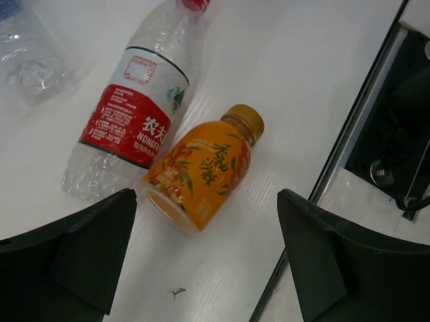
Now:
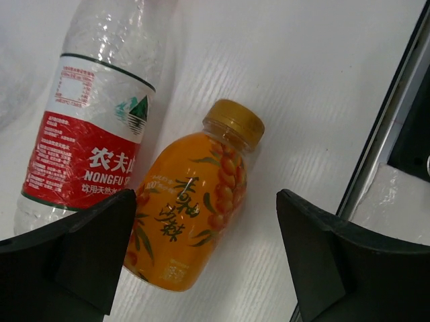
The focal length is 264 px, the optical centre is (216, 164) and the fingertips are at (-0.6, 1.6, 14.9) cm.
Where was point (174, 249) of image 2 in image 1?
[207, 191]
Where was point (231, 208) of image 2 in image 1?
[242, 176]
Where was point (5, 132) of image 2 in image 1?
[48, 101]
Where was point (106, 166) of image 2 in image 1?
[152, 132]
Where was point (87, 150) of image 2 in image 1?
[143, 117]
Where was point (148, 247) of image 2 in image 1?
[190, 185]
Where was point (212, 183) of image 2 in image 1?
[238, 152]
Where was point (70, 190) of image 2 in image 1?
[125, 144]
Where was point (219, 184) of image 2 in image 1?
[241, 154]
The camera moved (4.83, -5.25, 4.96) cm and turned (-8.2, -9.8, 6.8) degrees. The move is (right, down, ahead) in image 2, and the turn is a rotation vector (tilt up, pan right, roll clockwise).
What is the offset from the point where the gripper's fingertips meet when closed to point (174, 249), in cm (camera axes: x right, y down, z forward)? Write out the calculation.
In image 1: (207, 191)
Lens distortion: small
With the camera's turn undone = (207, 191) rotated by (8.2, 9.8, -6.8) degrees = (253, 151)
Shift in y = 151 − 249 = -98 px
Pixels from centre = 151 − 164 = -13 px
Depth = (focal length × move down − pixels from centre × move ahead) / shift = (264 × (-5.25) − (-13) × 4.96) / (-98) = (-1386 − (-64.48)) / (-98) = -1321.52 / (-98) = 13.5 cm
Right of the camera = (x − centre x) × depth / focal length = (174 − 216) × 13.5 / 264 = -2.1 cm
Down from the camera = (y − centre y) × depth / focal length = (249 − 164) × 13.5 / 264 = 4.3 cm
From the fingertips = (right, down, depth) − fingertips = (-2.1, 4.3, 13.5) − (-0.6, 1.6, 14.9) = (-1.5, 2.7, -1.4) cm
Between the fingers? maybe
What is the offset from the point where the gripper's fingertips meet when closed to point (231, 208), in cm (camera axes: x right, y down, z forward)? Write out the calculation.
In image 1: (242, 176)
Lens distortion: small
With the camera's turn undone = (242, 176) rotated by (8.2, 9.8, -6.8) degrees = (288, 132)
Shift in y = 132 − 208 = -76 px
Pixels from centre = 132 − 164 = -32 px
Depth = (focal length × move down − pixels from centre × move ahead) / shift = (264 × (-5.25) − (-32) × 4.96) / (-76) = (-1386 − (-158.72)) / (-76) = -1227.28 / (-76) = 16.1 cm
Right of the camera = (x − centre x) × depth / focal length = (231 − 216) × 16.1 / 264 = 0.9 cm
Down from the camera = (y − centre y) × depth / focal length = (208 − 164) × 16.1 / 264 = 2.7 cm
From the fingertips = (right, down, depth) − fingertips = (0.9, 2.7, 16.1) − (-0.6, 1.6, 14.9) = (1.5, 1.1, 1.2) cm
Between the fingers? maybe
